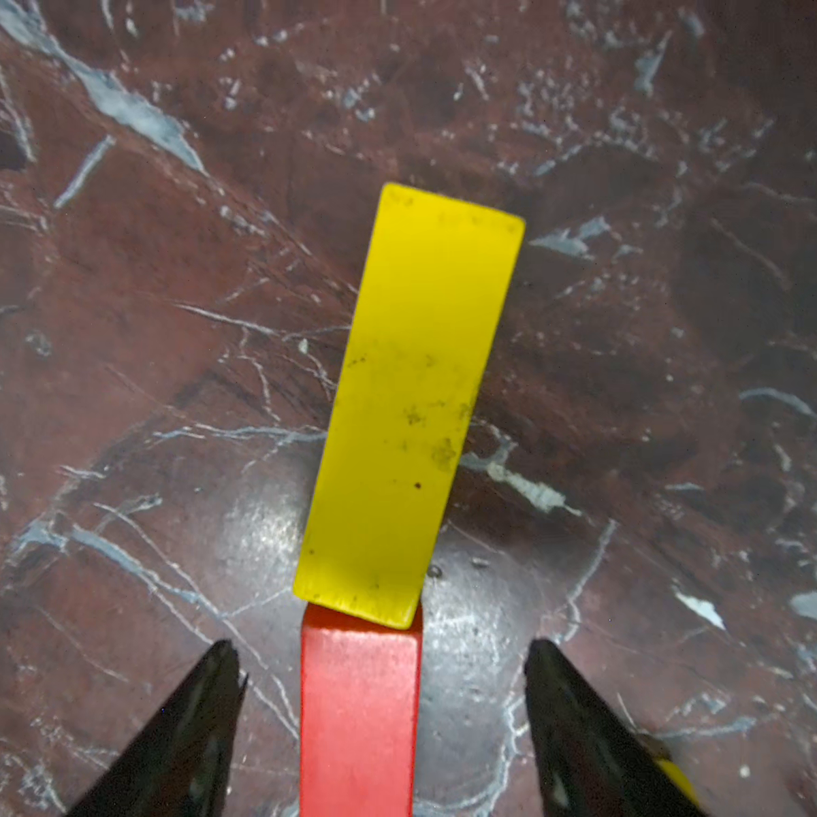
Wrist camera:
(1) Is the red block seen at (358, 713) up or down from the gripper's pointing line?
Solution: down
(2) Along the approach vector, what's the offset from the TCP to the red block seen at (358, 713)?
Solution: 0.7 cm
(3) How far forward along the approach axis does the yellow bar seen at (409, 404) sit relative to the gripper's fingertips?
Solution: 2.7 cm
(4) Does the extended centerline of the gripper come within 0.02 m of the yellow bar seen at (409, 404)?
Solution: no
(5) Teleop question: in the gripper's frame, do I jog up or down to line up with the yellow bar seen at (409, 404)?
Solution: up
